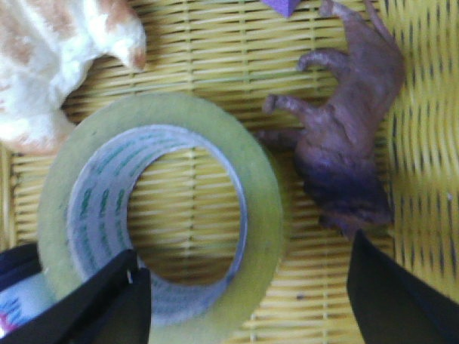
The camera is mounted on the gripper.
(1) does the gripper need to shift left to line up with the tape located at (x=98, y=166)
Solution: Yes.
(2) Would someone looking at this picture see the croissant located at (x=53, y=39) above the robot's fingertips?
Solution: Yes.
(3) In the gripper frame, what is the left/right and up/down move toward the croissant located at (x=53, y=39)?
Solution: It's 9.3 centimetres to the left and 6.7 centimetres up in the gripper's frame.
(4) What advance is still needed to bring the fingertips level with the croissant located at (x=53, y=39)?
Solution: 9.1 centimetres.
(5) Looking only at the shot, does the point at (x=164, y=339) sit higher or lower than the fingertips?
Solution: In the shot, the point at (x=164, y=339) appears lower than the fingertips.
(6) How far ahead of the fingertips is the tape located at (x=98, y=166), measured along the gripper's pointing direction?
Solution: I'd say 6.1 centimetres.
